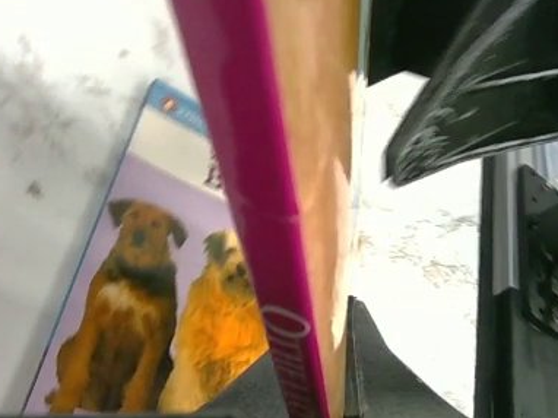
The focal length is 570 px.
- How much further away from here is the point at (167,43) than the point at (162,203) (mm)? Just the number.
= 73
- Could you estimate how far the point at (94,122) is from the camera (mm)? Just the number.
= 328
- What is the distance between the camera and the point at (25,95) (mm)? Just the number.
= 313
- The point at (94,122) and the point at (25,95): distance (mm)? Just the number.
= 35
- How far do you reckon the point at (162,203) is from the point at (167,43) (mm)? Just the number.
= 130
